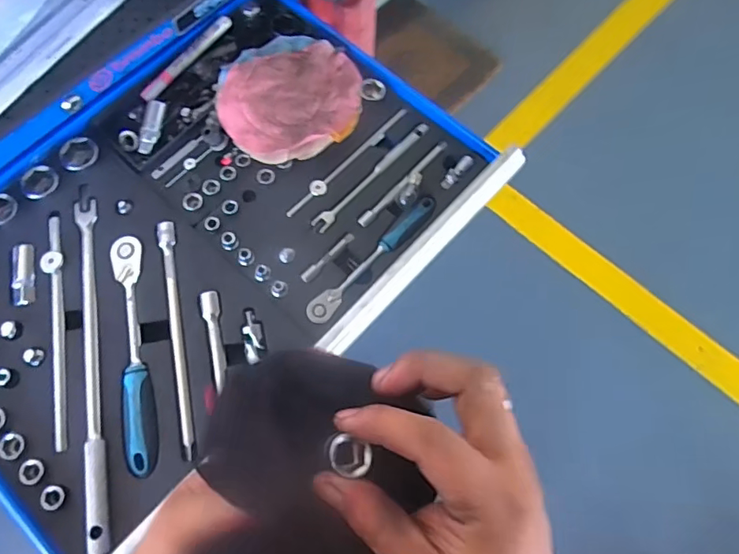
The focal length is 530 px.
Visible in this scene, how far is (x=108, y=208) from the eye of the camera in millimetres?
565

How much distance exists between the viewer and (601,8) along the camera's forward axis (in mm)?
2010

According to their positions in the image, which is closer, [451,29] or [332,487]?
[332,487]

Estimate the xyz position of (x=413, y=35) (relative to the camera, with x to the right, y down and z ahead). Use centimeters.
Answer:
(13.1, -72.5, 159.8)

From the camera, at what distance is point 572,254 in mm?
1551

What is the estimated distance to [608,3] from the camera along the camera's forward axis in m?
1.982

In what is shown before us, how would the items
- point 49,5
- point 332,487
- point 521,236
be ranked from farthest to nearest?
point 521,236 > point 49,5 > point 332,487

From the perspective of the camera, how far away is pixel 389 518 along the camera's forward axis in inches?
9.26

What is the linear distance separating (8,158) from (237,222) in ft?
0.804

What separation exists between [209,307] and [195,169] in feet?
0.542

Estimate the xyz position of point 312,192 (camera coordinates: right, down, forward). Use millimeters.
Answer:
(-63, -94, 584)

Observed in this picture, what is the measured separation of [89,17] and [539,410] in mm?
1448

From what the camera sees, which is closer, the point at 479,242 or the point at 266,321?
the point at 266,321

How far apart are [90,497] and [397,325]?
4.289ft

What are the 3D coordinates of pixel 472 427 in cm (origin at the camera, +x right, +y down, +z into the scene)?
(4.6, 6.8, 24.5)

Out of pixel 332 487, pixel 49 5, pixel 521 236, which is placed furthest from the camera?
pixel 521 236

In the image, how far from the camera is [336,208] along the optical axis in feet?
1.911

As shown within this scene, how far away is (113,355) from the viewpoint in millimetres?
511

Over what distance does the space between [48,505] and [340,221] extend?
0.387 metres

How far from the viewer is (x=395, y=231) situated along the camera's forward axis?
0.575 metres

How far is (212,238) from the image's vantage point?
1.839 feet

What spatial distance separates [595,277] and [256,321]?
1.264m

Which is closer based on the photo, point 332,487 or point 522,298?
point 332,487
